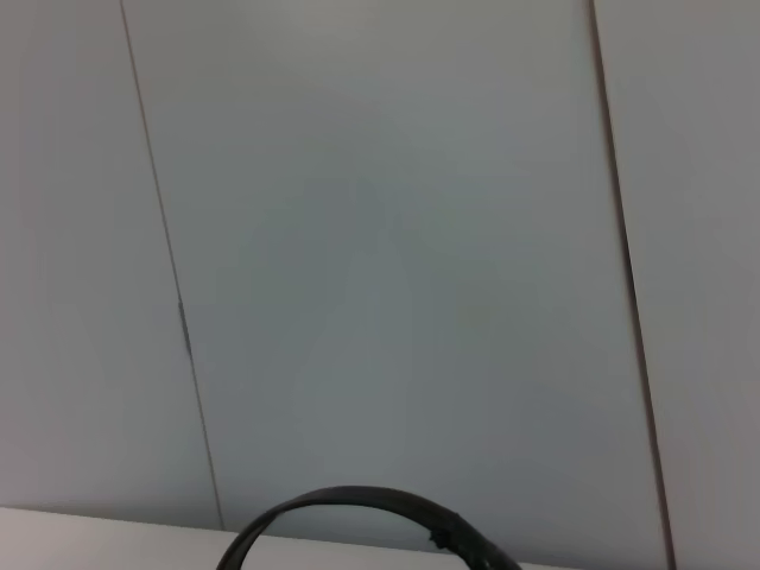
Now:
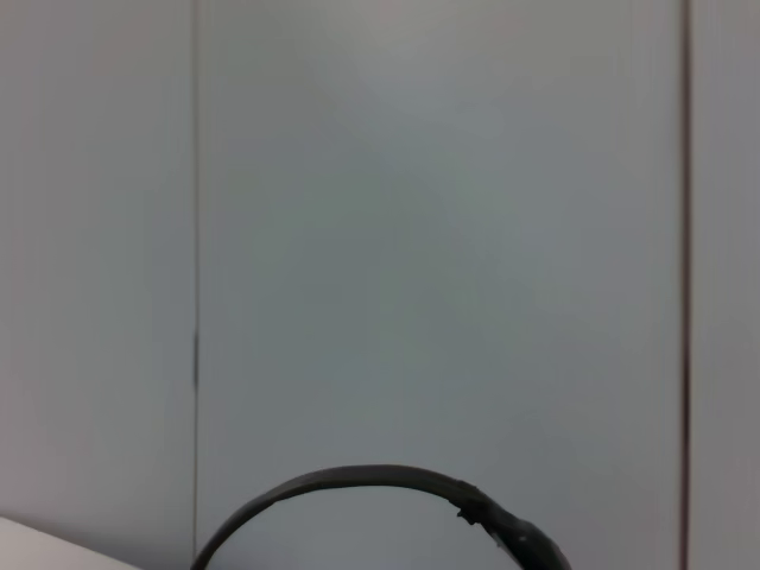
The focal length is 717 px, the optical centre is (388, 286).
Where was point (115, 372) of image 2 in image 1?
[110, 351]
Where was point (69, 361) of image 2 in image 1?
[63, 350]
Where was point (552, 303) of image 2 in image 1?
[496, 201]
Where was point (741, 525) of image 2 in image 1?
[691, 361]
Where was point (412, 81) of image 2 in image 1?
[332, 19]
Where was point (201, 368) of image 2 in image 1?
[189, 330]
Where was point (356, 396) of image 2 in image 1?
[338, 324]
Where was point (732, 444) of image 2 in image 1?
[671, 292]
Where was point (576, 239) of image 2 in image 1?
[507, 138]
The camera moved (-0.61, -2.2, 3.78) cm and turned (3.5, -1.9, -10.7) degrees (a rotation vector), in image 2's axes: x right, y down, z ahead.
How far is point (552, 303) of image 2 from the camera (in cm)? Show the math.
Same point in image 1: (496, 201)
Lens distortion: small
Corrected for the turn = (496, 201) rotated by (-3.5, 1.9, 10.7) degrees = (530, 268)
Shift in y = 268 - 303 = -35 px
Pixels from centre = 268 - 286 = -18 px
Depth = (focal length * move down - pixels from centre * move ahead) / shift = (717 * (-2.2) - (-18) * 3.78) / (-35) = (-1577.4 - (-68.04)) / (-35) = -1509.36 / (-35) = 43.1 cm
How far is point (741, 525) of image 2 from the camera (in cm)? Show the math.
Same point in image 1: (691, 361)
Lens distortion: small
Corrected for the turn = (691, 361) rotated by (-3.5, 1.9, 10.7) degrees = (699, 466)
Shift in y = 466 - 525 = -59 px
Pixels from centre = 466 - 286 = 180 px
Depth = (focal length * move down - pixels from centre * move ahead) / shift = (717 * (-2.2) - 180 * 3.78) / (-59) = (-1577.4 - 680.4) / (-59) = -2257.8 / (-59) = 38.3 cm
